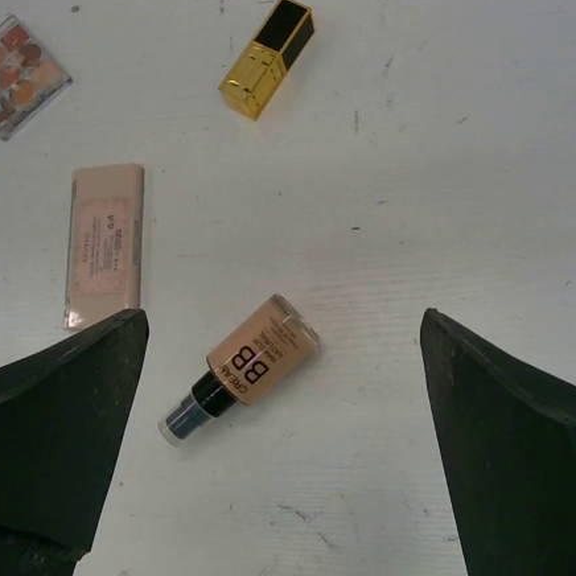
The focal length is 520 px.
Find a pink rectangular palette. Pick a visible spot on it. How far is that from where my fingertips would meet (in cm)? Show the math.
Where the fingertips would meet: pixel (282, 324), depth ≈ 14.9 cm
Pink rectangular palette: pixel (103, 243), depth ≈ 32.0 cm
Forward = object depth - fingertip depth = 32.0 - 14.9 = 17.1 cm
Right of the fingertips ≈ -11.8 cm
Down from the fingertips ≈ -3.1 cm
Straight-line distance = √(forward² + right² + down²) = √(17.1² + (-11.8)² + (-3.1)²) = 21.0 cm
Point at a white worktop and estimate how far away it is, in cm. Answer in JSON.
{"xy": [515, 180], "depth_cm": 29.8}
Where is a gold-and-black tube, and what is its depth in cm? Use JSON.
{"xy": [266, 60], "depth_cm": 31.6}
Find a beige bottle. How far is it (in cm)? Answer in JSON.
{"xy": [241, 367], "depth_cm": 26.5}
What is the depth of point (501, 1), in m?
0.323
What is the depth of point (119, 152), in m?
0.344
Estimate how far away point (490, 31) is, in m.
0.320
